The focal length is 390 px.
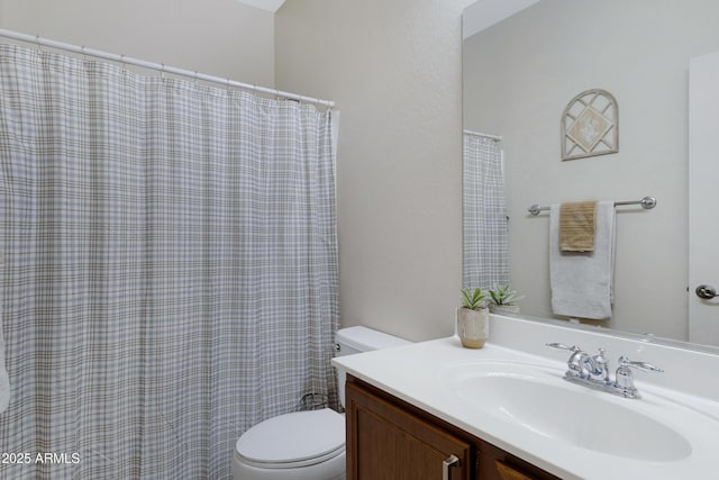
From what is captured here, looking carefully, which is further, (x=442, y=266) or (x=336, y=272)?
(x=336, y=272)

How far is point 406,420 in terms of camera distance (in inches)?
36.5

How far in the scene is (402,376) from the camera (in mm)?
1032

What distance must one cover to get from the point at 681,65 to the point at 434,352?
3.23 feet

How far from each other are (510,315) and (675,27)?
2.87 feet

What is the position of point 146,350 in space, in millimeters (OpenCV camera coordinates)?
(-855, 442, 1557)

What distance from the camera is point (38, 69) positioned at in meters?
1.35

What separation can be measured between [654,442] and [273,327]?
4.84 feet

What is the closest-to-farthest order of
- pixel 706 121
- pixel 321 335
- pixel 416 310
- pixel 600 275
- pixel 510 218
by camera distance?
pixel 706 121
pixel 600 275
pixel 510 218
pixel 416 310
pixel 321 335

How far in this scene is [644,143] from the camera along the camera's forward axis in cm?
97

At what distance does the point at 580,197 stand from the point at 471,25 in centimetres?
72

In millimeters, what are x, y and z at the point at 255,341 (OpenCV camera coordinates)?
(-482, 469, 1797)

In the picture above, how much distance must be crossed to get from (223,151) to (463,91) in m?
1.04

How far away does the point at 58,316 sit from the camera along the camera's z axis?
1.39 metres

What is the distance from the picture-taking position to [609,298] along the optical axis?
104 cm

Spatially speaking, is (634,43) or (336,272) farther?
(336,272)

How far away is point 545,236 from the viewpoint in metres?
1.20

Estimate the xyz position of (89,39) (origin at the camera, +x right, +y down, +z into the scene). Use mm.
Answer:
(-1445, -1070, 2072)

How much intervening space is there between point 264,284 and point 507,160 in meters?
1.19

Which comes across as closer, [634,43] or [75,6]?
[634,43]

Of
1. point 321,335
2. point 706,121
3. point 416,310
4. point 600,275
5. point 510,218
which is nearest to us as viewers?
point 706,121

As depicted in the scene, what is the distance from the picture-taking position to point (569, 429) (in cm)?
93

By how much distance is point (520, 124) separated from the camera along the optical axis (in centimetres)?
126
